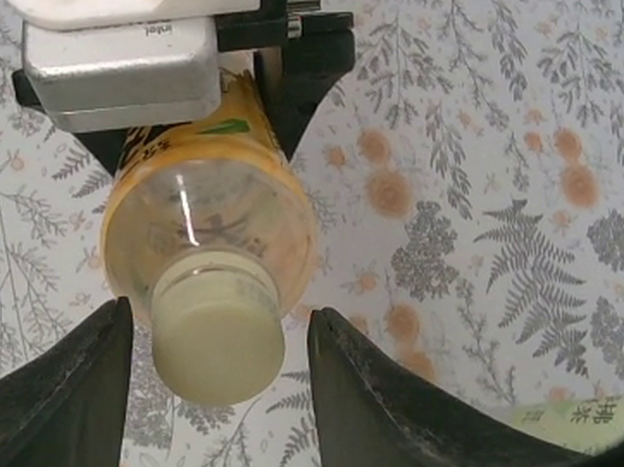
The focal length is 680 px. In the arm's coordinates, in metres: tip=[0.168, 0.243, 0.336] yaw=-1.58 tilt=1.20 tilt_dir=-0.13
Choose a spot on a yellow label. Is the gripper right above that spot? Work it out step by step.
Yellow label: at (221, 136)
Spot straight below the gripper: (219, 320)
Error right in the picture ≈ 0.006 m
Error up in the picture ≈ 0.055 m
Picture right, in the arm's axes = (cos(yaw), sin(yaw)) = (cos(-1.58), sin(-1.58)) = (-0.009, -1.000)
Picture up, in the arm's axes = (-sin(yaw), cos(yaw)) = (1.000, -0.009)
Move = error right × picture right + error up × picture up = 0.006 × (-0.009, -1.000) + 0.055 × (1.000, -0.009) = (0.055, -0.006) m
Target = tip + move = (0.168, 0.243) + (0.055, -0.006) = (0.223, 0.237) m
Distance to move = √(0.055² + (-0.006)²) = 0.055 m
Lined up (within 0.02 m)? 0.055 ≥ 0.02, so no
